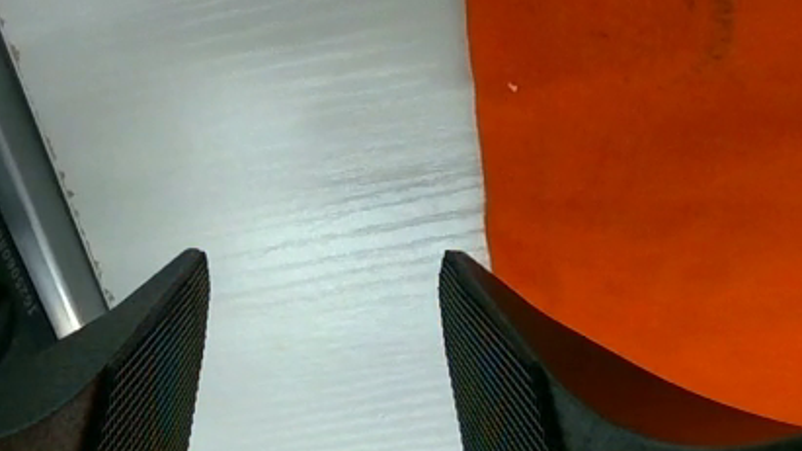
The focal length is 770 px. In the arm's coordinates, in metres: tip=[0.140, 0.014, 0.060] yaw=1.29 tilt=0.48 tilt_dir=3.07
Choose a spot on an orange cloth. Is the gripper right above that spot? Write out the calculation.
Orange cloth: pixel (722, 164)
Going straight down, the gripper lands at: (343, 176)
Gap right in the picture ≈ 0.091 m
Gap up in the picture ≈ 0.010 m
Picture right, in the arm's axes = (cos(yaw), sin(yaw)) = (cos(1.29), sin(1.29)) = (0.277, 0.961)
Picture up, in the arm's axes = (-sin(yaw), cos(yaw)) = (-0.961, 0.277)
Move = gap right × picture right + gap up × picture up = 0.091 × (0.277, 0.961) + 0.010 × (-0.961, 0.277) = (0.016, 0.090) m
New position = tip + move = (0.140, 0.014) + (0.016, 0.090) = (0.156, 0.104) m
Distance to move = √(0.016² + 0.090²) = 0.091 m
Lined up (within 0.02 m)? 0.091 ≥ 0.02, so no
